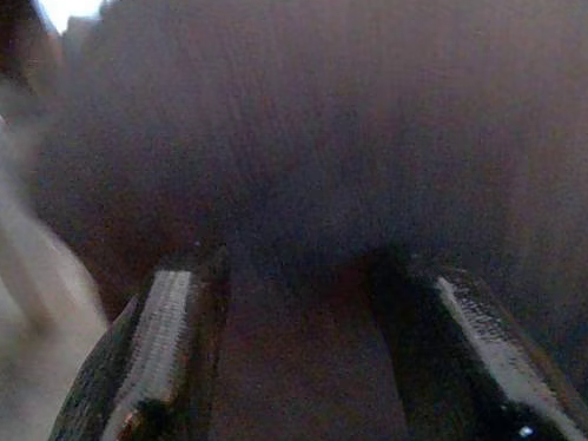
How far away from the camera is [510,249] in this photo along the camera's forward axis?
104mm

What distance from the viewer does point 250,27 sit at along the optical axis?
10.5 centimetres

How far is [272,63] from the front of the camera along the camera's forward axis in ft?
0.34

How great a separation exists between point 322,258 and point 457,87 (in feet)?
0.15

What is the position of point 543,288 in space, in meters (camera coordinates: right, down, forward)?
(0.053, 0.015, 0.104)

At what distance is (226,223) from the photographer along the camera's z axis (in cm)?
10.7

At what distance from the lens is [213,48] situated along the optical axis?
0.10 meters

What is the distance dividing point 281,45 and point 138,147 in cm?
4.0

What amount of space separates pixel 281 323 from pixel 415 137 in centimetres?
5.1

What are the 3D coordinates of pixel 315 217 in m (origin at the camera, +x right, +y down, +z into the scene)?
(0.005, -0.001, 0.103)

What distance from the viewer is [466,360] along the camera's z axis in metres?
0.07

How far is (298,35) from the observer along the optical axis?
0.335ft

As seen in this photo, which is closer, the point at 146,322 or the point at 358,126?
the point at 146,322

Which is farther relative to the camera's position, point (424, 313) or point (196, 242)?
point (196, 242)

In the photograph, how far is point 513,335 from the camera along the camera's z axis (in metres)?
0.07

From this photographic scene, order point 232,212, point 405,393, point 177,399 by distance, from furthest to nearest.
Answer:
point 232,212 → point 405,393 → point 177,399

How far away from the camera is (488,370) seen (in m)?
0.06

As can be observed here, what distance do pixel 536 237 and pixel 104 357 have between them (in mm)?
89

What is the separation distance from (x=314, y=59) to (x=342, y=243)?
0.04 metres

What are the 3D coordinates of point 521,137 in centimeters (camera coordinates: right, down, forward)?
(4.8, -1.8, 10.3)

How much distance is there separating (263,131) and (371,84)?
24 millimetres

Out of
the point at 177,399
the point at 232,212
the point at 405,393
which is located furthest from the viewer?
the point at 232,212
